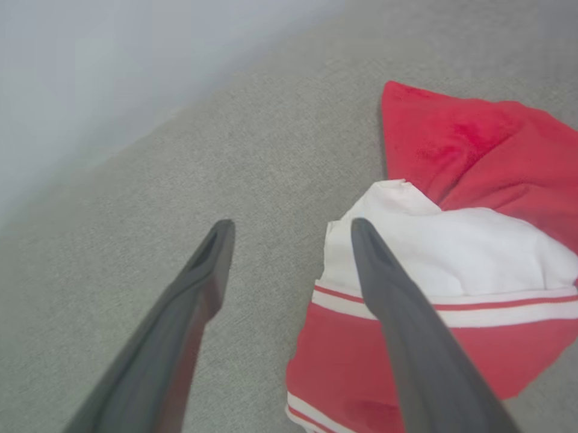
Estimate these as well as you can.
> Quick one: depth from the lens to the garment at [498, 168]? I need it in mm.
About 194mm from the camera.
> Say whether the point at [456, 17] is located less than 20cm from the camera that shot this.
no
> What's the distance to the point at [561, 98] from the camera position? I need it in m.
The camera is 0.253m from the point at [561, 98].
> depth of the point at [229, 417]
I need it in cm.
Close to 22.5cm.
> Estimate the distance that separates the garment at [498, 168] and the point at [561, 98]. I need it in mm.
About 149mm.
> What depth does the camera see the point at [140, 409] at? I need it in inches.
It's about 2.1in away.
